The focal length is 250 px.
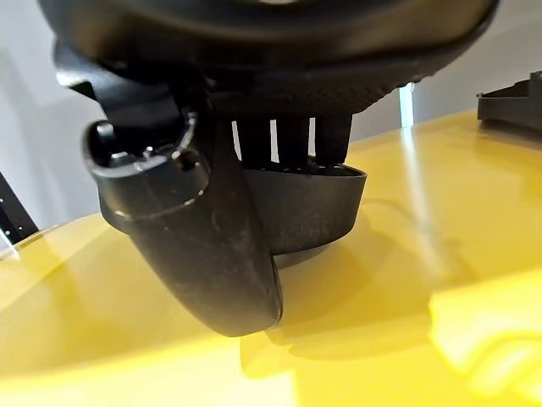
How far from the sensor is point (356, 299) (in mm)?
94

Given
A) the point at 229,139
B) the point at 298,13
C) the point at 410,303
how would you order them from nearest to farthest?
the point at 298,13 → the point at 229,139 → the point at 410,303

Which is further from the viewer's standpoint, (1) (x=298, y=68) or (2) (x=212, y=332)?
(2) (x=212, y=332)

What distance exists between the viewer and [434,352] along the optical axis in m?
0.070

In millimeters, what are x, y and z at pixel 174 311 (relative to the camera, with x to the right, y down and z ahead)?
(-43, 46, 117)

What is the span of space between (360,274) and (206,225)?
7.5 centimetres

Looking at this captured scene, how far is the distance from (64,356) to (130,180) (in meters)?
0.111

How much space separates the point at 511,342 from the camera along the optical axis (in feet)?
0.218

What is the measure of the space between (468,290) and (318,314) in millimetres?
50

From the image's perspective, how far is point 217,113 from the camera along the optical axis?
65 millimetres

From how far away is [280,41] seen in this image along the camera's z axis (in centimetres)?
4.5

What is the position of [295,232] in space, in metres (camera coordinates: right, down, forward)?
(0.009, 0.008, 0.094)

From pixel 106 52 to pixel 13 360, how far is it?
0.150 metres

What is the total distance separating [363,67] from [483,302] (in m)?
0.079

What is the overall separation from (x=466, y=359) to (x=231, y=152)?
0.263ft

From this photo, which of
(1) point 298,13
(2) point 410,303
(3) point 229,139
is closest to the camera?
(1) point 298,13

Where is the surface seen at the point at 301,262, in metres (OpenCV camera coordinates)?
(0.015, 0.025, 0.125)

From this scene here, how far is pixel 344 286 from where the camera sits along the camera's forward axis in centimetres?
10.3

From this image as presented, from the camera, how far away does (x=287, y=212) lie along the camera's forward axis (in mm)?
90

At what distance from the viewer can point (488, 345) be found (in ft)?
0.222

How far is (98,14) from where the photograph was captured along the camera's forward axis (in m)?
0.040

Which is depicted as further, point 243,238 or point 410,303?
point 410,303

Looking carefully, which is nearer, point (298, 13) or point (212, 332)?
point (298, 13)
